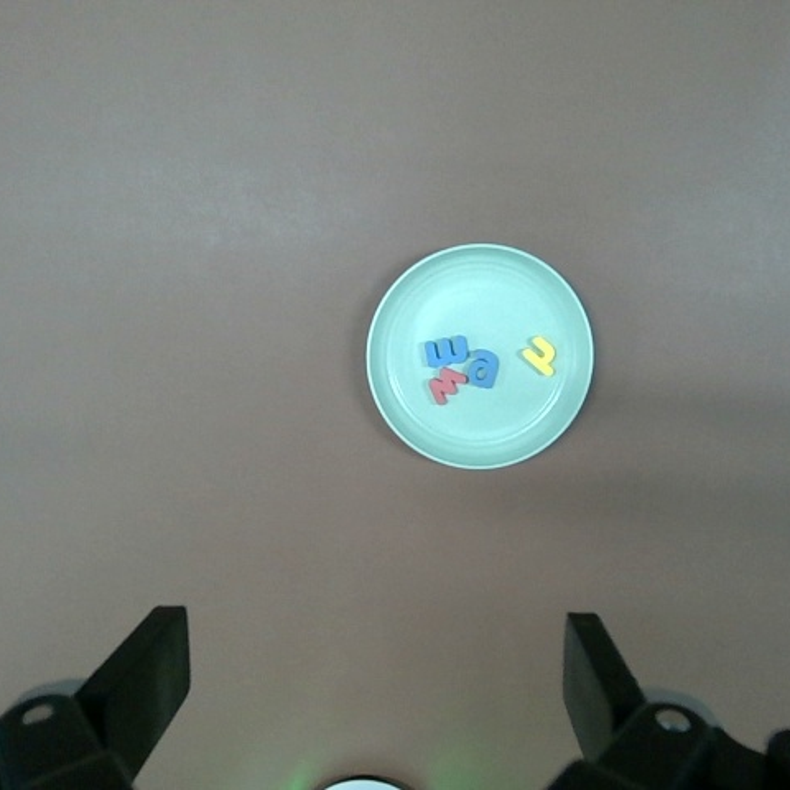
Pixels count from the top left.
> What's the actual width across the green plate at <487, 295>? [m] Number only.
0.198
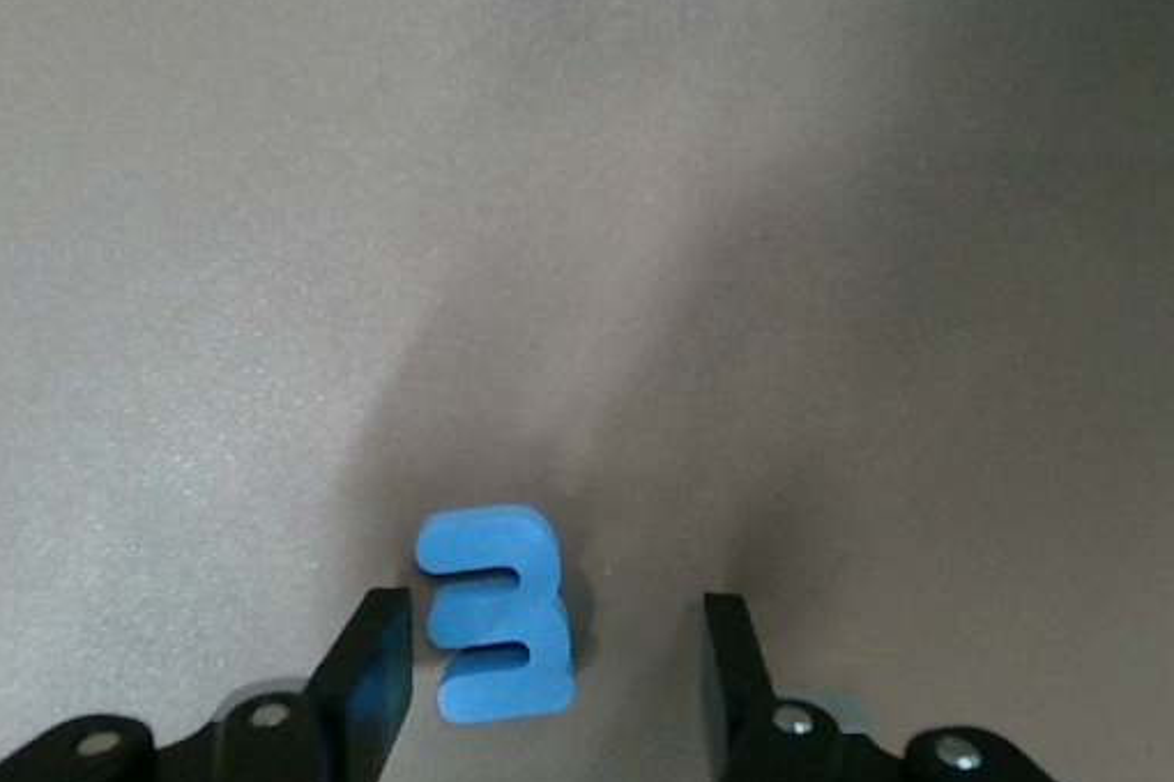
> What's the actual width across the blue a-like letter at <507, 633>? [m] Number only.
0.023
